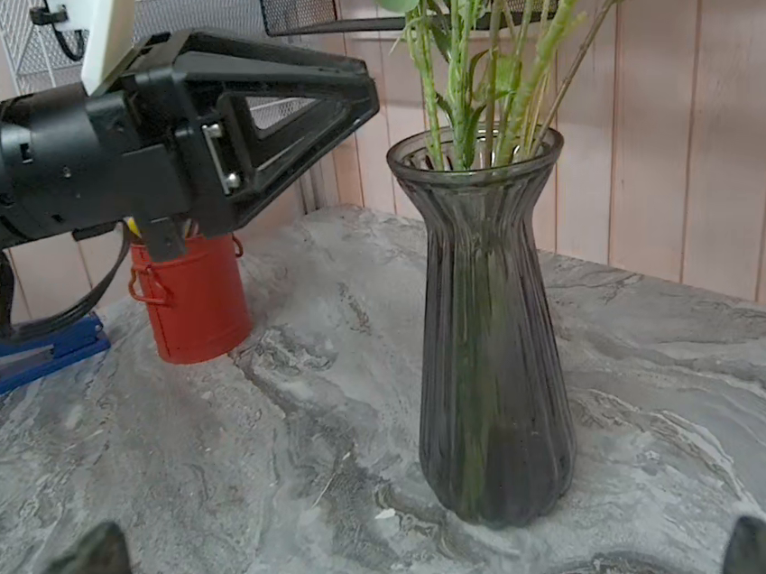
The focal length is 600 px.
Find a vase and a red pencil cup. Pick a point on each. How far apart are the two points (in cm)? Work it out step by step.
Vase: pixel (493, 404), depth ≈ 34.6 cm
Red pencil cup: pixel (192, 288), depth ≈ 56.6 cm
Difference across the image ≈ 26.1 cm
Depth difference = 56.6 - 34.6 = 22.0 cm
Distance = √(difference across the image² + depth difference²) = √(26.1² + 22.0²) = 34.1 cm
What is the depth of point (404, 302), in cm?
63.9
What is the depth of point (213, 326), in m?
0.583
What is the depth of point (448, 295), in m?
0.340
